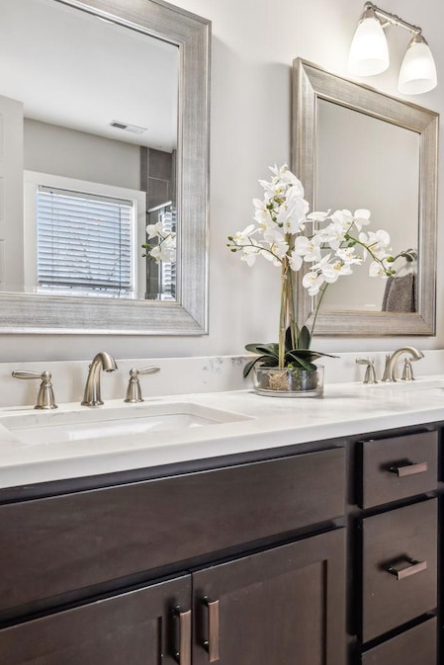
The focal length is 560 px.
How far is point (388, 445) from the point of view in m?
1.18

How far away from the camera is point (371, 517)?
1.16m

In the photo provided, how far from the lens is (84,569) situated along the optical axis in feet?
2.62

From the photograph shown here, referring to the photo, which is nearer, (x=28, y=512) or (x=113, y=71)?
(x=28, y=512)

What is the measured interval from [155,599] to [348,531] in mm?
448

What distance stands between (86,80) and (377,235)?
0.92 metres

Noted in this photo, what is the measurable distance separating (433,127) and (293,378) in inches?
51.9

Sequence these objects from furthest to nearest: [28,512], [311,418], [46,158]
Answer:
[46,158], [311,418], [28,512]

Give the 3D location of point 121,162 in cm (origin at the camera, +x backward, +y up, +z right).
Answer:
(-144, 43, -26)

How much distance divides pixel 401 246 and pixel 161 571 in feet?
5.25

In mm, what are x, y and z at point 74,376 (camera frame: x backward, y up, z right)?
(-1347, -105, -347)

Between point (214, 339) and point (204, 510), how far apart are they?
754 mm

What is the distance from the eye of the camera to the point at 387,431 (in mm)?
1203

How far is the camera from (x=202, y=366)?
1543 millimetres

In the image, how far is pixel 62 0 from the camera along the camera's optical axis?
135 centimetres

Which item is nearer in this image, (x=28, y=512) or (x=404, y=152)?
(x=28, y=512)

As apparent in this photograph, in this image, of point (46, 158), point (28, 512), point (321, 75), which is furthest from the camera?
point (321, 75)

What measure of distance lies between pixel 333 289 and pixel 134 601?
1.27 meters

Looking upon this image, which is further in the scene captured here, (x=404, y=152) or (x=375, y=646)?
(x=404, y=152)

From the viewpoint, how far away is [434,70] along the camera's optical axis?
2.00 metres

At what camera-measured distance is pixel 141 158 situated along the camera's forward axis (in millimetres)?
1476

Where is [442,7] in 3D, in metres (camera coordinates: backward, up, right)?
(-2.24, 1.31, 0.89)

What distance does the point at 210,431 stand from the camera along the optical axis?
988 millimetres
